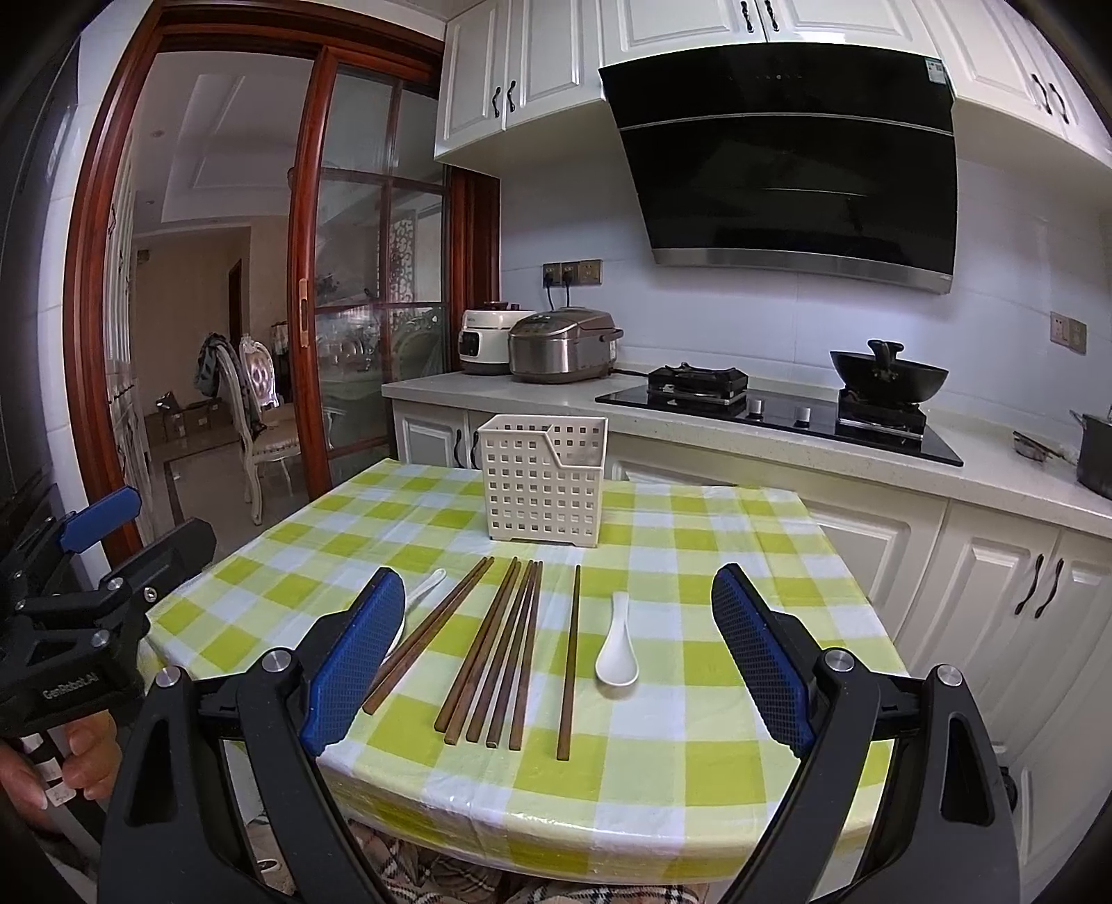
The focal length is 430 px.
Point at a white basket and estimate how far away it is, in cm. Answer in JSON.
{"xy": [542, 466], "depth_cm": 49.9}
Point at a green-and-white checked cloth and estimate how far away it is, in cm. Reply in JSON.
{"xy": [673, 783], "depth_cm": 21.8}
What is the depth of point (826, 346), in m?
1.039
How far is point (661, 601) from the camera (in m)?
0.420
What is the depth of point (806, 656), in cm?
7.4
